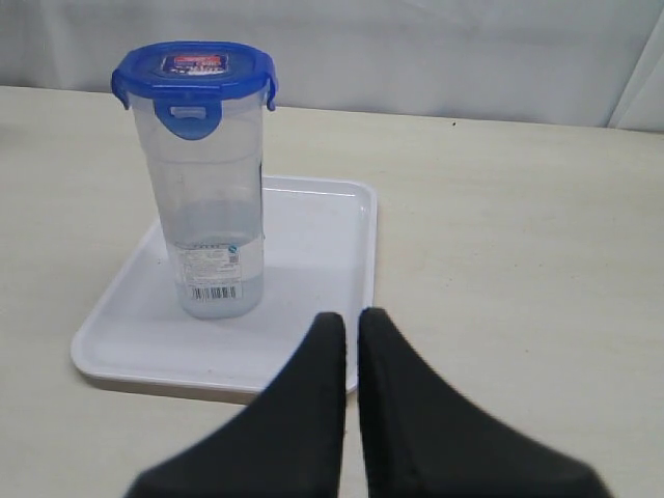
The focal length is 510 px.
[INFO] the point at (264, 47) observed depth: 69.8 centimeters
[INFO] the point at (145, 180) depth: 54.7 centimeters
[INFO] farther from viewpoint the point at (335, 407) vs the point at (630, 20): the point at (630, 20)
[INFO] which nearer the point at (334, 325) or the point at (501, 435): the point at (501, 435)
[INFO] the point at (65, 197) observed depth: 51.2 centimeters
